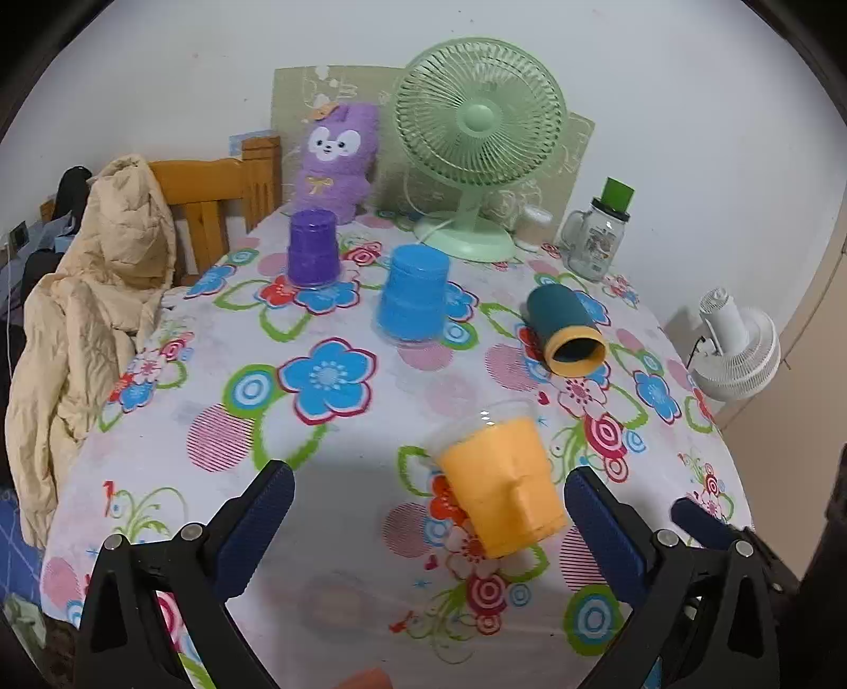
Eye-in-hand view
<question>The blue cup near column 413, row 307 is fixed. To meet it, should the purple plush toy go farther from the camera or closer to the camera? Pick one of those two.
a: farther b: closer</question>
<answer>b</answer>
<question>So the gripper opens to 89 mm. Is the blue cup near column 413, row 307 too wide for it?
a: Yes b: No</question>
<answer>b</answer>
<question>vertically in the picture, does the purple plush toy go down or up to reach the blue cup near column 413, row 307?
a: down b: up</question>
<answer>a</answer>
